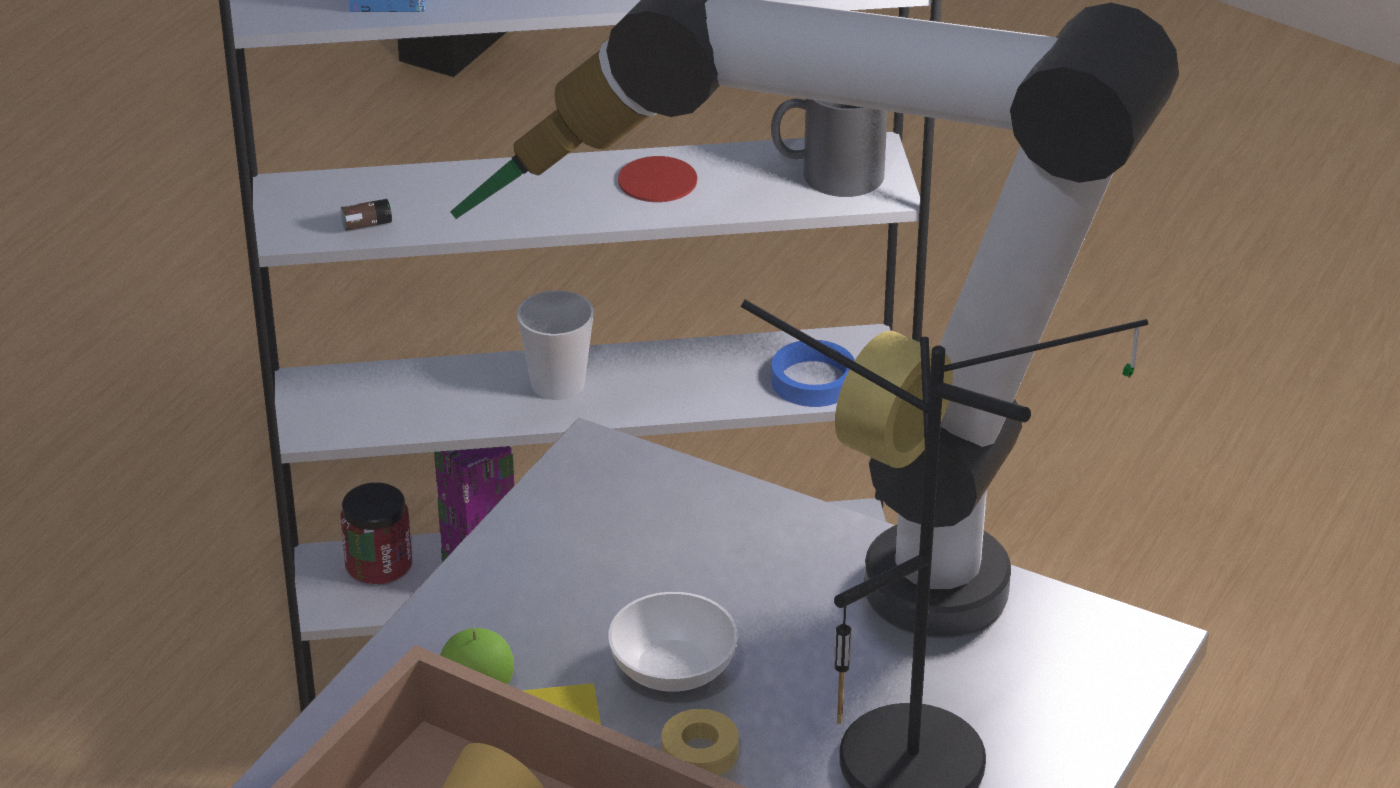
From the viewpoint of this photo, the screwdriver at (x=842, y=662) is 2.25 m away.
From the viewpoint of this photo, the spot at (x=730, y=646) is 2.54 m away.
From the viewpoint of this photo, the bowl at (x=673, y=640) is 2.57 m away.
From the viewpoint of this photo, the spot at (x=578, y=43) is 4.93 m away.
From the viewpoint of this photo, the spot at (x=371, y=704) is 2.41 m away.
From the viewpoint of this photo, the spot at (x=1313, y=282) is 4.37 m away.
